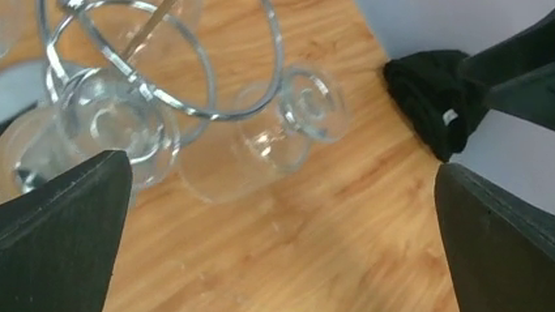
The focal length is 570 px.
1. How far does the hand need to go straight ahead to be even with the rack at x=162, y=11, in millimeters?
158 mm
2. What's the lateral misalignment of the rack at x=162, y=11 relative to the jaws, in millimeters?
left: 70 mm
